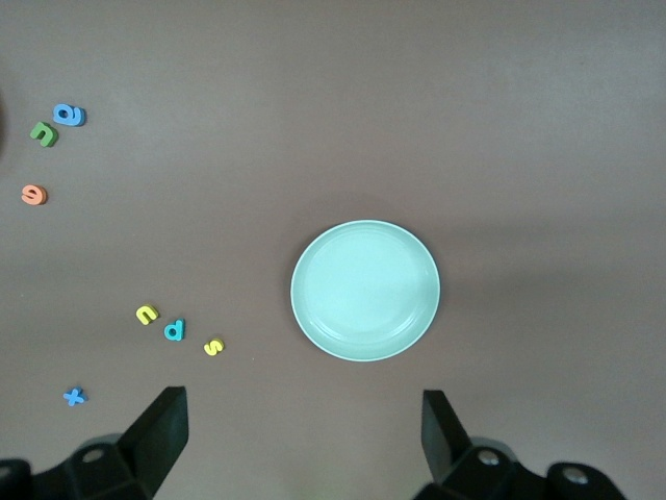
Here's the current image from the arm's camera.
Give me the depth of point (x=647, y=200). I need it in mm. Use a full sentence. Answer: The depth of point (x=647, y=200) is 537 millimetres.
Give me the depth of point (x=227, y=353). I need it in mm. Use a full sentence. Answer: The depth of point (x=227, y=353) is 583 millimetres.
Give me the depth of point (x=588, y=469). I need it in mm. Use a full sentence. Answer: The depth of point (x=588, y=469) is 97 millimetres.
Give me the depth of point (x=370, y=449). I need it in mm. Use a full sentence. Answer: The depth of point (x=370, y=449) is 625 millimetres.
Give me the depth of point (x=482, y=336). I need it in mm. Use a full sentence. Answer: The depth of point (x=482, y=336) is 581 millimetres.
Give me the depth of point (x=533, y=478). I need it in mm. Use a full sentence. Answer: The depth of point (x=533, y=478) is 103 millimetres.
How far is point (x=571, y=65) from me, looking through this camera? I need it in mm. Use a full sentence. Answer: In camera coordinates, point (x=571, y=65) has a depth of 496 millimetres.
Between point (x=647, y=200) and point (x=370, y=449), what's the distance? I need it in mm. Use a full sentence. Answer: The Euclidean distance from point (x=647, y=200) to point (x=370, y=449) measures 532 millimetres.
